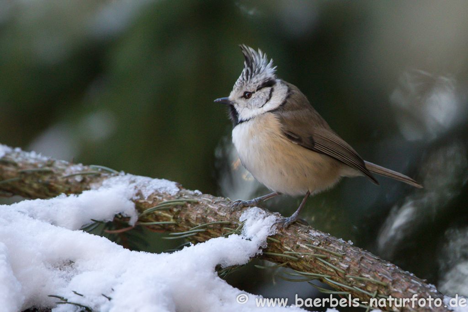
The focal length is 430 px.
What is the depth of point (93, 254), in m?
0.140
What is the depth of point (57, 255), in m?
0.138
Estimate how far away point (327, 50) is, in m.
0.195
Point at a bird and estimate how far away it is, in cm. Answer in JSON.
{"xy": [289, 138], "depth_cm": 21.0}
